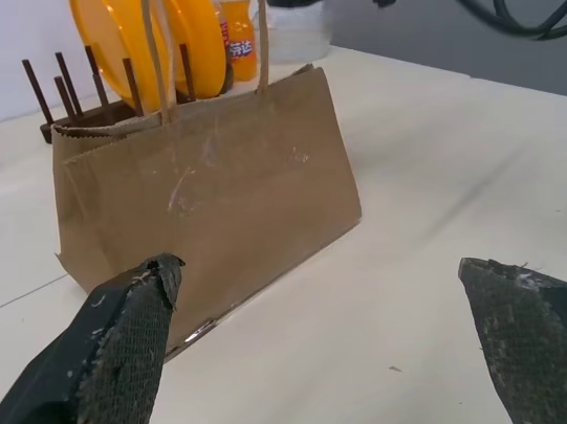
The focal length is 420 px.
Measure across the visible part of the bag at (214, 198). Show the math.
Physical size ~ 21.4 cm
Edges: (60, 259), (343, 149)
Size in the image = sqrt((343 - 60)**2 + (259 - 149)**2) = 304 px
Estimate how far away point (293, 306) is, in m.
0.277
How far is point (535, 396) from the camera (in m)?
0.073
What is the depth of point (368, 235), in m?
0.332
